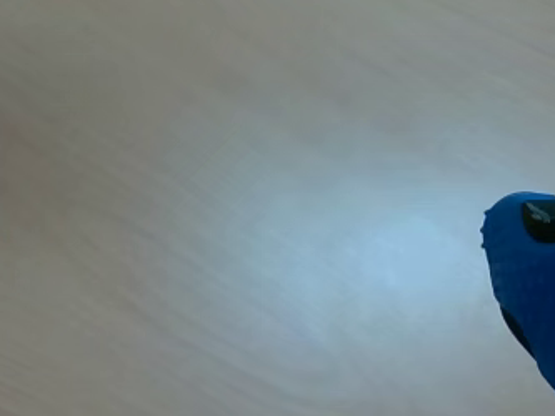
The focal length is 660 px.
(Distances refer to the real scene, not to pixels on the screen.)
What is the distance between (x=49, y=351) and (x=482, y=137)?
23.4 cm

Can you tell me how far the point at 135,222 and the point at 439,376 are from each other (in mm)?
151

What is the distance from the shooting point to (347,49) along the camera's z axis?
13.36 inches

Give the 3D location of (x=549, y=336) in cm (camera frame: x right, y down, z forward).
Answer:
(4.0, 1.9, 9.4)

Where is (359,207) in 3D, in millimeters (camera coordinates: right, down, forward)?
(39, 0, 311)

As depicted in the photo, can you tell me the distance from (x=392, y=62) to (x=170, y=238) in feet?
0.497

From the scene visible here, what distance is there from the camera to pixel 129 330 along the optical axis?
0.269m

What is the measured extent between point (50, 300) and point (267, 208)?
0.332 ft

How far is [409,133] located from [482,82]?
5.8 cm

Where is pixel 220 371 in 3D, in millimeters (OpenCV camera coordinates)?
(-23, 68, 272)

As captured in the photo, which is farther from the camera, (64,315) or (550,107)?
(550,107)

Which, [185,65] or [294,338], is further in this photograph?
[185,65]

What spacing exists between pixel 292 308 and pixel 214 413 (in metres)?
0.055

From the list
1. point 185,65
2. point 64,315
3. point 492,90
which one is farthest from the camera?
point 492,90

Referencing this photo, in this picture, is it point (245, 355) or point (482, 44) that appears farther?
point (482, 44)

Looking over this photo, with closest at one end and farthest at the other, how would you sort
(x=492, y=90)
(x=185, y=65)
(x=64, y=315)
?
(x=64, y=315) → (x=185, y=65) → (x=492, y=90)

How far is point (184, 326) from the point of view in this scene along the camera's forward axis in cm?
27.5

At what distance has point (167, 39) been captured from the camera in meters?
0.318

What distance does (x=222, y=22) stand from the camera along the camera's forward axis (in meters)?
0.328

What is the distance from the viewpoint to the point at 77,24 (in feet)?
1.015

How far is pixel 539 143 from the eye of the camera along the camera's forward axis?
347mm

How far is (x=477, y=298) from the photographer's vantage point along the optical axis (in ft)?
1.013

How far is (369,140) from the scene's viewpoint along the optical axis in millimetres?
324
